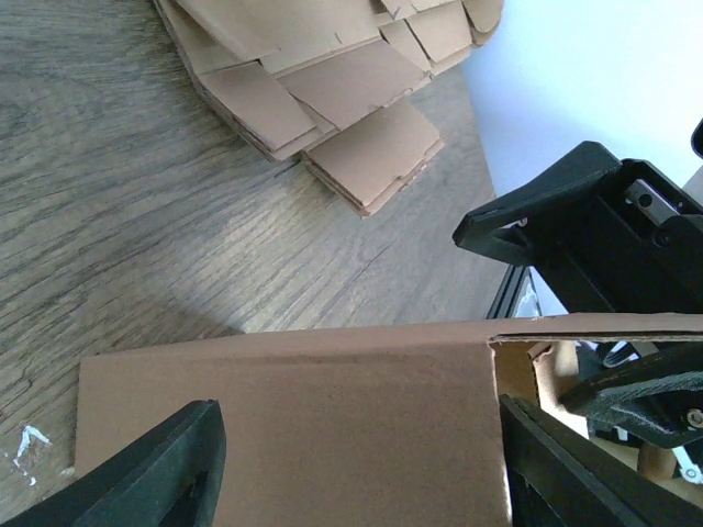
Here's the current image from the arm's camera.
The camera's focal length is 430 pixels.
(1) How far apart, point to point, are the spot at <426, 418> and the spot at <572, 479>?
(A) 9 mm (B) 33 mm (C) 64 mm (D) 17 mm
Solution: B
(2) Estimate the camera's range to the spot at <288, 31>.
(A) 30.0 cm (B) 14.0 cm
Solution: A
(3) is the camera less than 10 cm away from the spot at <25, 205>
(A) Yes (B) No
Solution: B
